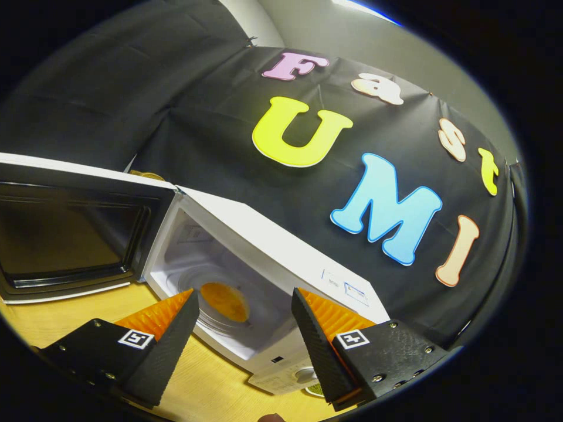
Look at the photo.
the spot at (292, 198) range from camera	60.2 cm.
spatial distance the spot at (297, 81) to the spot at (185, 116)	57.7 cm.
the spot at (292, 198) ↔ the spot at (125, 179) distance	48.9 cm.
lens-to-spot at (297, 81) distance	65.9 cm.
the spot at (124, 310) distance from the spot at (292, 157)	64.1 cm.
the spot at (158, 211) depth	24.9 cm.
